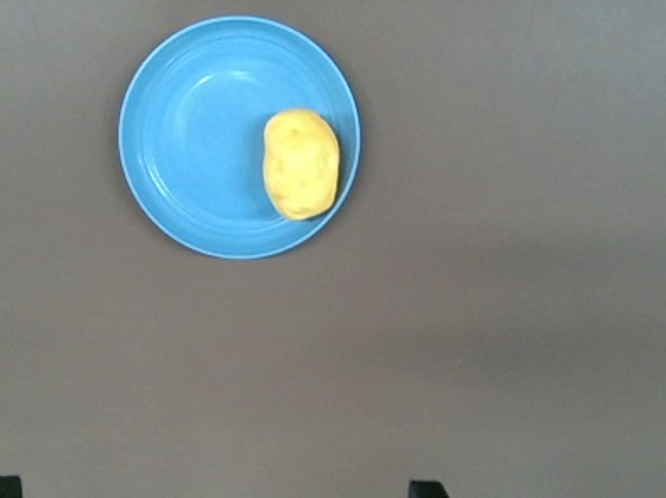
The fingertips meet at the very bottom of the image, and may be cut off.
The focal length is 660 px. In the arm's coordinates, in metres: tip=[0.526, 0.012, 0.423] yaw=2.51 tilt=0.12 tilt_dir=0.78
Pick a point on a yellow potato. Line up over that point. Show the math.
Yellow potato: at (300, 140)
Where the gripper would land: (256, 212)
Error right in the picture ≈ 0.036 m
Error up in the picture ≈ 0.065 m
Picture right, in the arm's axes = (cos(yaw), sin(yaw)) = (cos(2.51), sin(2.51)) = (-0.807, 0.590)
Picture up, in the arm's axes = (-sin(yaw), cos(yaw)) = (-0.590, -0.807)
Move = error right × picture right + error up × picture up = 0.036 × (-0.807, 0.590) + 0.065 × (-0.590, -0.807) = (-0.067, -0.031) m
Goal = tip + move = (0.526, 0.012) + (-0.067, -0.031) = (0.459, -0.019) m
Distance to move = √((-0.067)² + (-0.031)²) = 0.074 m
Lined up to begin with (within 0.02 m)? 0.074 ≥ 0.02, so no
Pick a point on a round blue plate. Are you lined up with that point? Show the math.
Round blue plate: at (201, 98)
Where the gripper would land: (256, 212)
Error right in the picture ≈ -0.046 m
Error up in the picture ≈ 0.098 m
Picture right, in the arm's axes = (cos(yaw), sin(yaw)) = (cos(2.51), sin(2.51)) = (-0.807, 0.590)
Picture up, in the arm's axes = (-sin(yaw), cos(yaw)) = (-0.590, -0.807)
Move = error right × picture right + error up × picture up = -0.046 × (-0.807, 0.590) + 0.098 × (-0.590, -0.807) = (-0.021, -0.106) m
Goal = tip + move = (0.526, 0.012) + (-0.021, -0.106) = (0.505, -0.094) m
Distance to move = √((-0.021)² + (-0.106)²) = 0.108 m
Lined up (within 0.02 m)? 0.108 ≥ 0.02, so no
